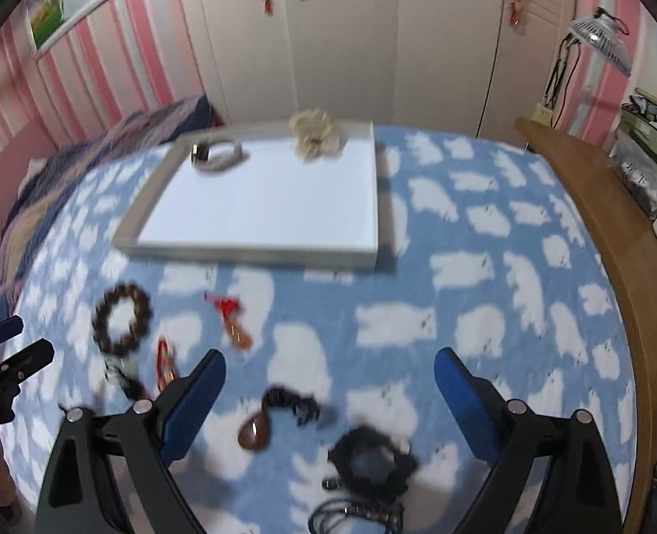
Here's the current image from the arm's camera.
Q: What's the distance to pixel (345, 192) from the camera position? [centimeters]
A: 33.2 cm
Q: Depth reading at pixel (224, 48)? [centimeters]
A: 76.3 cm
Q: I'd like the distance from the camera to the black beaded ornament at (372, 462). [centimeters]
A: 17.5 cm
